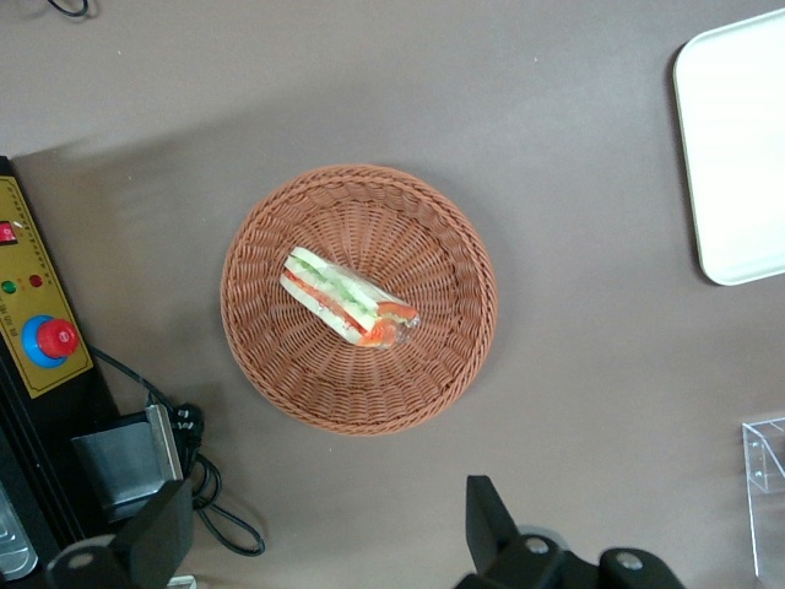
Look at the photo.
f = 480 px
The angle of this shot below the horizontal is 80 deg.
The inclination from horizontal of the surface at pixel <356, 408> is 41 deg.
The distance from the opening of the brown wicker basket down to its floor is 4 centimetres.
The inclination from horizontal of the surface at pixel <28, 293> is 87 deg.
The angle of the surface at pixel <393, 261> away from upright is 86 deg.
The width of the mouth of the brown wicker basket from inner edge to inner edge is 27 centimetres.
